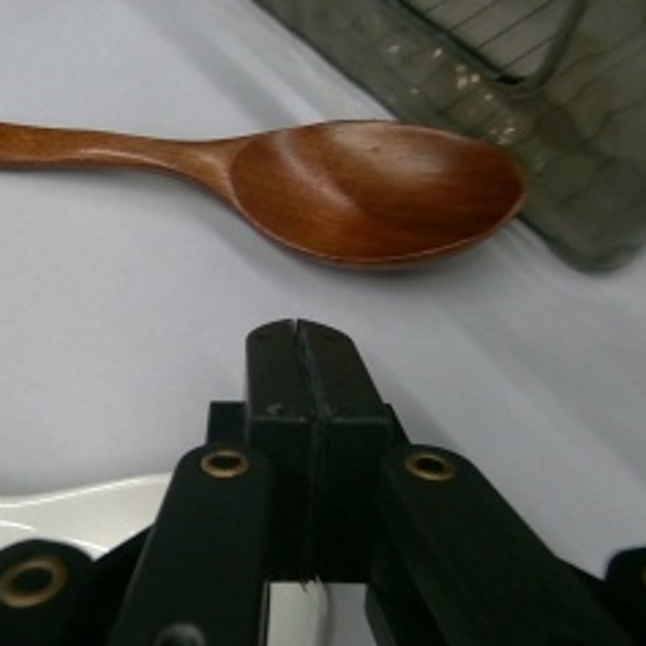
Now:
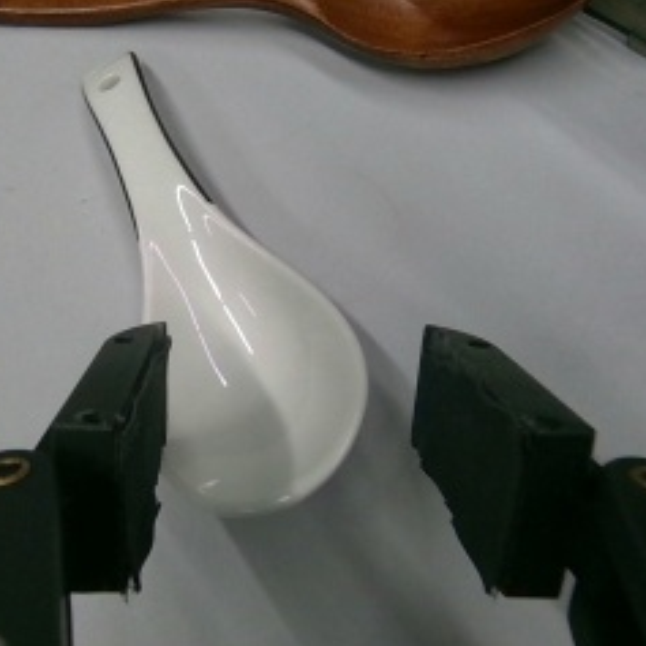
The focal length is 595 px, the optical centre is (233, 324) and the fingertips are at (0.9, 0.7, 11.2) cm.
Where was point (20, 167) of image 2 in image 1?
out of view
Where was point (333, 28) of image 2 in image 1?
[246, 215]
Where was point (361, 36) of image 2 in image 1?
[274, 227]
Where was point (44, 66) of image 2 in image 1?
out of view
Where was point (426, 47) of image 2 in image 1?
[342, 252]
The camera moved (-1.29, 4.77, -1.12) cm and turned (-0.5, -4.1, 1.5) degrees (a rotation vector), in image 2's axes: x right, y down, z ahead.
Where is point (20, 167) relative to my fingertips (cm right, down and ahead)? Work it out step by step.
Match in image 1: out of view, so can't triangulate
Depth ≈ 15.9 cm
Right of the camera = (x − centre x) × depth / focal length = (20 − 233) × 15.9 / 595 = -5.7 cm
Down from the camera = (y − centre y) × depth / focal length = (167 − 324) × 15.9 / 595 = -4.2 cm
Offset = (right, down, depth) − fingertips = (-5.7, -4.2, 15.9) − (0.9, 0.7, 11.2) = (-6.6, -4.9, 4.7) cm
Between the fingers? no
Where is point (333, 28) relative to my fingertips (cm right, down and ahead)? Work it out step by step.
Match in image 1: (246, 215)
Lens distortion: small
Without the rotation = (246, 215) rotated by (0.5, 4.1, -1.5) degrees = (286, 208)
Disparity in y = 208 − 28 = 180 px
Pixels from centre = 208 − 324 = -116 px
Depth = (focal length × move down − pixels from centre × move ahead) / disparity = (595 × 4.77 − (-116) × (-1.12)) / 180 = (2838.15 − 129.92) / 180 = 2708.23 / 180 = 15.0 cm
Right of the camera = (x − centre x) × depth / focal length = (333 − 233) × 15.0 / 595 = 2.5 cm
Down from the camera = (y − centre y) × depth / focal length = (28 − 324) × 15.0 / 595 = -7.5 cm
Offset = (right, down, depth) − fingertips = (2.5, -7.5, 15.0) − (0.9, 0.7, 11.2) = (1.6, -8.2, 3.8) cm
Between the fingers? no
